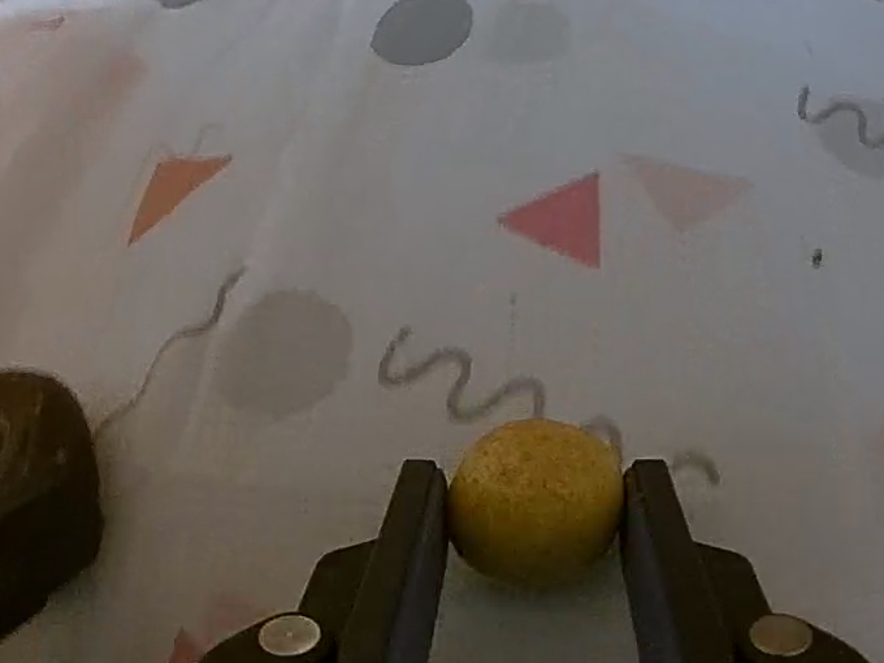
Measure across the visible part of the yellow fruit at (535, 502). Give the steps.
Real size ≈ 2.6 cm
Edges: (535, 416), (535, 590)
Apparent size = 590 - 416 = 174 px
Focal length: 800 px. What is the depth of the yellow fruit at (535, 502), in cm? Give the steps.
Depth = focal length × real size / apparent size = 800 × 2.6 / 174 = 12.0 cm
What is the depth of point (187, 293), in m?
0.169
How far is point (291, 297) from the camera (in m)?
0.167
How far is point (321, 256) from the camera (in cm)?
17.3
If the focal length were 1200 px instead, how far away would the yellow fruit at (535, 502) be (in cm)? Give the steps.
Depth = focal length × real size / apparent size = 1200 × 2.6 / 174 = 17.9 cm
